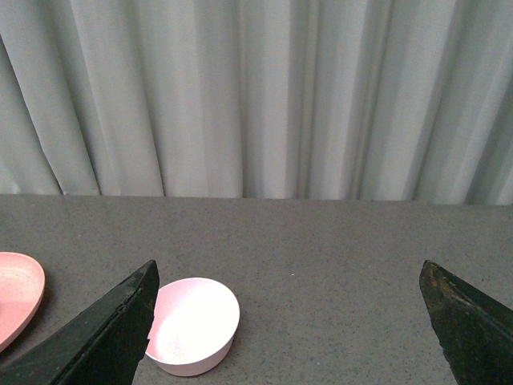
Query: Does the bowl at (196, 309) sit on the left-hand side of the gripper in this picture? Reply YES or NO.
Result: YES
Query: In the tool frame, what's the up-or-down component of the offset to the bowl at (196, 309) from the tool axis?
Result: 28.2 centimetres down
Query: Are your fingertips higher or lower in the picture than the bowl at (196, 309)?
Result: higher
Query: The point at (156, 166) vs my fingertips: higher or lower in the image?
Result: higher
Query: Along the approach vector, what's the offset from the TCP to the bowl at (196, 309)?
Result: ~22.4 centimetres
